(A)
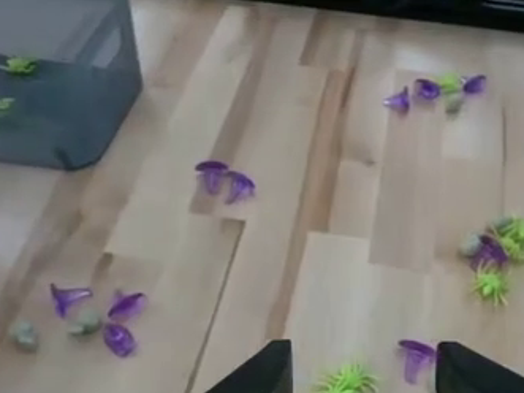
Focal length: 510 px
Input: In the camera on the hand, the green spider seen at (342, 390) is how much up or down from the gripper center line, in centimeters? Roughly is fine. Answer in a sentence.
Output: According to the wrist camera, the green spider seen at (342, 390) sits relative to the claw's center line at 10 cm down.
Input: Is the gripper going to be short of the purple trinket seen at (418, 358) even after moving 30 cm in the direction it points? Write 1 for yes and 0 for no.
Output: 0
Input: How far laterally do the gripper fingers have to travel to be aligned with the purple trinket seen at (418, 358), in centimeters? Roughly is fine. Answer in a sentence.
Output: The lateral offset of the purple trinket seen at (418, 358) from the gripper fingertips is 5 cm to the right.
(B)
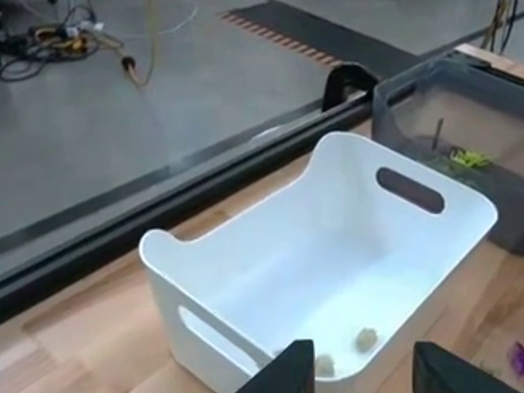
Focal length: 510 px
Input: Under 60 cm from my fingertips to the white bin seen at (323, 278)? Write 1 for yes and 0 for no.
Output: 1
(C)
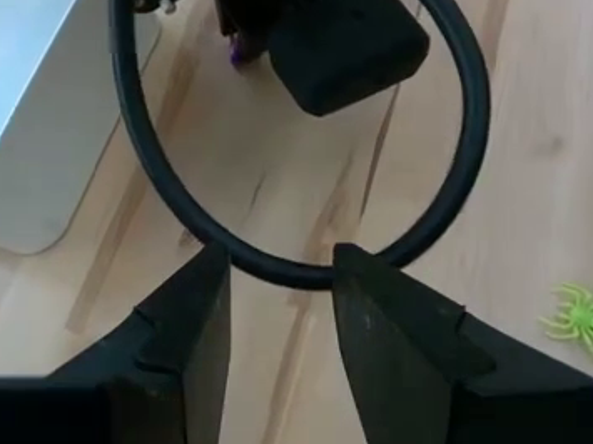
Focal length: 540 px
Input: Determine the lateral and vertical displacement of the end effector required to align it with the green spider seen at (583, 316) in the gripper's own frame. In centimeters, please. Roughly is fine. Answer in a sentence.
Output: For the TCP to aim directly at the green spider seen at (583, 316), the required in-plane correction is 13 cm to the right and 8 cm down.
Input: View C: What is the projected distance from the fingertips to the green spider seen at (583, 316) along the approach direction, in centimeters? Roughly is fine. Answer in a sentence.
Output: The remaining forward travel before the fingers are even with the green spider seen at (583, 316) is 9 cm.
